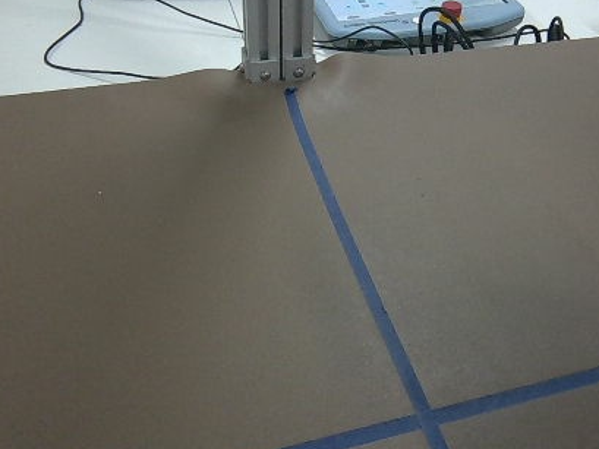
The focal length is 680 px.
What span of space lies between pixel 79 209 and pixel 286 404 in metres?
0.23

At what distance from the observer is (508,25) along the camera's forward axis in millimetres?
938

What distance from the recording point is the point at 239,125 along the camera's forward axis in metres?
0.61

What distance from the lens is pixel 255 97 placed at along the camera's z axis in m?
0.64

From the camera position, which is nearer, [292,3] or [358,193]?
[358,193]

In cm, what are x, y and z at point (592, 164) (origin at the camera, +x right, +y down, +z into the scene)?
(25.5, -5.2, 57.0)

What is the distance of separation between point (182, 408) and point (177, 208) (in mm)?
171

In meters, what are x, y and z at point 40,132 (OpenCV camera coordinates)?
(-0.219, -0.079, 0.596)

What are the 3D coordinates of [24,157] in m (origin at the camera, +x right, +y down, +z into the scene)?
(-0.222, -0.055, 0.571)

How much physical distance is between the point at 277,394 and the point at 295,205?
0.17 meters

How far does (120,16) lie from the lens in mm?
976

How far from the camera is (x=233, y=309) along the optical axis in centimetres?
45.8

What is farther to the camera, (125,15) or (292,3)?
(125,15)

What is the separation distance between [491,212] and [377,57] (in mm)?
244

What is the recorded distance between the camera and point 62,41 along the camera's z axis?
922 mm

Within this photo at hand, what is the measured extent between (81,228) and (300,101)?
23.2cm

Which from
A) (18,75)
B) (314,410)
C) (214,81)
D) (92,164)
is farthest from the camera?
(18,75)

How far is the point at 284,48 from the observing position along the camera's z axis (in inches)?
24.87

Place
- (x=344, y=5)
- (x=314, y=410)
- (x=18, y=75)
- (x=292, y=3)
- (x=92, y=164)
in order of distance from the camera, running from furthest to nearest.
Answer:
(x=344, y=5)
(x=18, y=75)
(x=292, y=3)
(x=92, y=164)
(x=314, y=410)

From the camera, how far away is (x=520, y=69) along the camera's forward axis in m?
0.68

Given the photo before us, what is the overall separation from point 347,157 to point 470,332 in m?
0.20

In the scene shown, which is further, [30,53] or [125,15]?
[125,15]

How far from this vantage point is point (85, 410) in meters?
0.41
